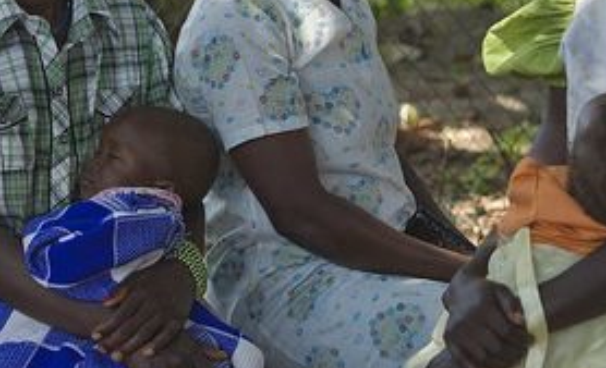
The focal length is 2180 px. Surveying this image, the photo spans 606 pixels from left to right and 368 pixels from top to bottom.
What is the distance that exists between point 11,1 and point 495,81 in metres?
4.28

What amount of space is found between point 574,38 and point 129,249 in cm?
78

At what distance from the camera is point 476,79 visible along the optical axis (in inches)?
309

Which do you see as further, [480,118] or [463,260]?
[480,118]

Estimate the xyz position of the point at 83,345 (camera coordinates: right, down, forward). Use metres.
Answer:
(-0.36, 0.26, 3.56)

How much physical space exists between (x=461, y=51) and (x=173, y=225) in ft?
15.6

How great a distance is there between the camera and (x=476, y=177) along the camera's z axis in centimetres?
681

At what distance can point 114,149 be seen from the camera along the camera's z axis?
3.64 metres

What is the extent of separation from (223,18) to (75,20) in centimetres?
26

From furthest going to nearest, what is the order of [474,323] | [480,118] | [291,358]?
[480,118]
[291,358]
[474,323]

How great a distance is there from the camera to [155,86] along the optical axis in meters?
3.89

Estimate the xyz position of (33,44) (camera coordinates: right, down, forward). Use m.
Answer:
(-0.46, -0.24, 3.76)

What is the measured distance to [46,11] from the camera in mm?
3812

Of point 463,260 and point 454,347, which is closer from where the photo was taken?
point 454,347

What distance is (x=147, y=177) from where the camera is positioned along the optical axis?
3.63m

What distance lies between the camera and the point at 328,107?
3869 mm

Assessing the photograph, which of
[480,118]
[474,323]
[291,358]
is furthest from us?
[480,118]

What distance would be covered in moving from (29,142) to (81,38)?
0.22m

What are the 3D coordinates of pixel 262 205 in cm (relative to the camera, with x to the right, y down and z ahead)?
(-7, 4, 383)

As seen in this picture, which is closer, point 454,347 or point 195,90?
point 454,347

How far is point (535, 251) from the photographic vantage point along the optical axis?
3.24 metres

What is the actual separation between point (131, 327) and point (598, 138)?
0.89 meters

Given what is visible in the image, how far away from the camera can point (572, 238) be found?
126 inches
